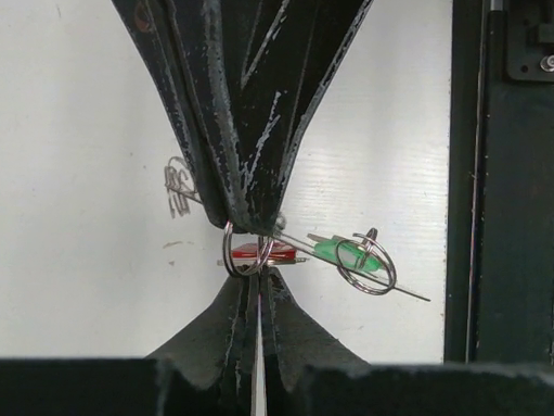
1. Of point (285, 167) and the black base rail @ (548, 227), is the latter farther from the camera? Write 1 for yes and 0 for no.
1
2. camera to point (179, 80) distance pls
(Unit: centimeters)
10.5 cm
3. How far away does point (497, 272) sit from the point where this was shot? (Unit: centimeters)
39.8 cm
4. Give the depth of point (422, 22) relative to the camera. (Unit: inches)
16.2 in
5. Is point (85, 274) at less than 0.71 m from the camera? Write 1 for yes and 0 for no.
1
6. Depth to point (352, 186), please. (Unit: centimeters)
40.4 cm
